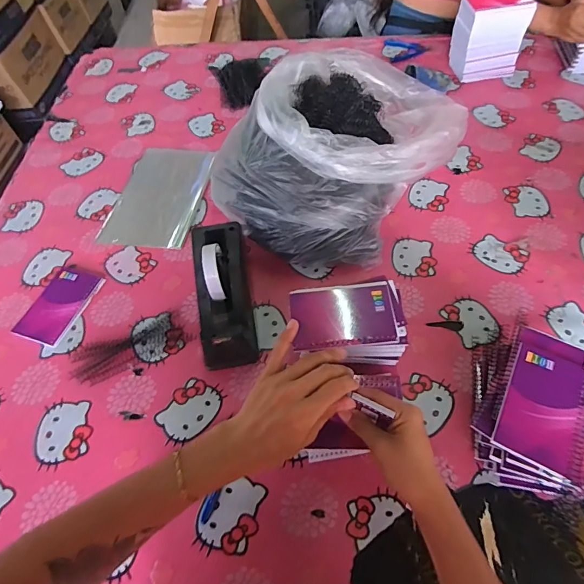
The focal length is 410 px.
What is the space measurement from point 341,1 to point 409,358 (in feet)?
7.491

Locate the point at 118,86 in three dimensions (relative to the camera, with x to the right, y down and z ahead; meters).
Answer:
(-0.444, -0.533, 1.046)

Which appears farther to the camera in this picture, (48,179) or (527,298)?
(48,179)

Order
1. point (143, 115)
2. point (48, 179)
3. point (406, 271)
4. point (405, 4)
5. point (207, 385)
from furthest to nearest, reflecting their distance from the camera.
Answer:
point (405, 4), point (143, 115), point (48, 179), point (406, 271), point (207, 385)

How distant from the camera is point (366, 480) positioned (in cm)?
53.2

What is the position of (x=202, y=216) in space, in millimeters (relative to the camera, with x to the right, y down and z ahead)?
(-171, -148, 789)

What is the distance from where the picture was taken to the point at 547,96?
0.904 m

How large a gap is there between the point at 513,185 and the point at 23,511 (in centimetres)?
93.0

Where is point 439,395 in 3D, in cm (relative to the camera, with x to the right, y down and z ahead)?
(20.9, 14.4, 57.8)

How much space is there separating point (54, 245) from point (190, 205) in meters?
0.254

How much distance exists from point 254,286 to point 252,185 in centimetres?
16.7

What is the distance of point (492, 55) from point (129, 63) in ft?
3.086

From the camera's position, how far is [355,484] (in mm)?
530

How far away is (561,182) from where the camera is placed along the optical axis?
757 millimetres

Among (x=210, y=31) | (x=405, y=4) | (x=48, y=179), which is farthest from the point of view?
(x=210, y=31)

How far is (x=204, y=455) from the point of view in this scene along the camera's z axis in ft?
1.347

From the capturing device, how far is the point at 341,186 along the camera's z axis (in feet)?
2.010

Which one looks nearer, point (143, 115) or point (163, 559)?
point (163, 559)

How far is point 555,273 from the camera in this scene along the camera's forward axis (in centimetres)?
65.5

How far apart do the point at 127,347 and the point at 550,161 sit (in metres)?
0.862

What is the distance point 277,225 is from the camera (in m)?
0.642

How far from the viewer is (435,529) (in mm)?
383

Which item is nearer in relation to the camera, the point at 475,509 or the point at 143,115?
the point at 475,509
